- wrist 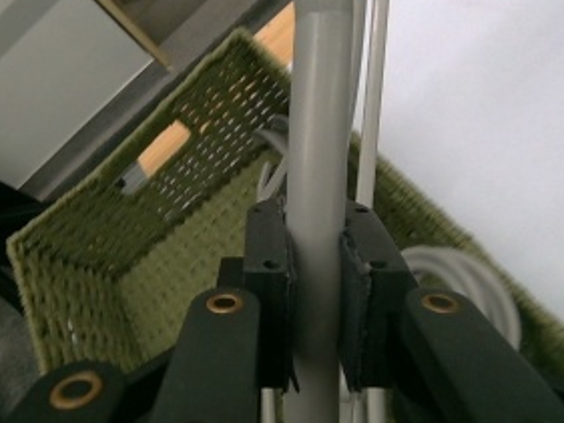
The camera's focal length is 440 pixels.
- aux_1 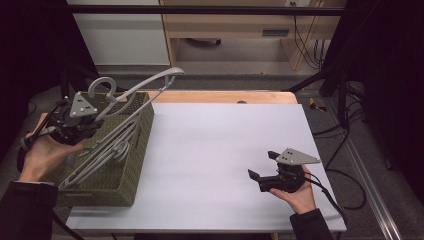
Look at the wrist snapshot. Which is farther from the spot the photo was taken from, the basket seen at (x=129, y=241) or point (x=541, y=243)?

The basket seen at (x=129, y=241).

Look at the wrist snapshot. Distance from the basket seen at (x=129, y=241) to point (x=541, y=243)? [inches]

13.5 inches.

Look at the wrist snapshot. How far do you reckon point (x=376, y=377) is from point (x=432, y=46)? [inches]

14.8 inches.

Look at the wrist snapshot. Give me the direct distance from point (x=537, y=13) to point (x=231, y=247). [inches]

12.7 inches.

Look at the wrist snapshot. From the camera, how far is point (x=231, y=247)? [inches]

15.4 inches.

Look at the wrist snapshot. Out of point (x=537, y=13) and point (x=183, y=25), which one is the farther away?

Point (x=183, y=25).

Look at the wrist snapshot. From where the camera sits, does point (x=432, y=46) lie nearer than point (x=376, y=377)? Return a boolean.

False

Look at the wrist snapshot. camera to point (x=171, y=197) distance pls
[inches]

16.1 inches.

